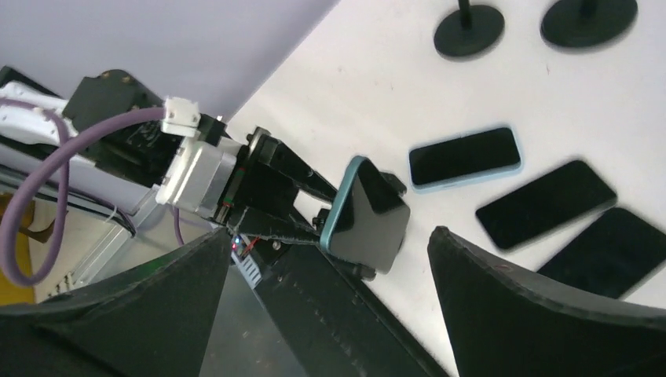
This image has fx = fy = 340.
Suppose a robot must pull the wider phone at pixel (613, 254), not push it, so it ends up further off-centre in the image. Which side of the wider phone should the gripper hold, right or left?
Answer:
right
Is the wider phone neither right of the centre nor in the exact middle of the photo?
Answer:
no
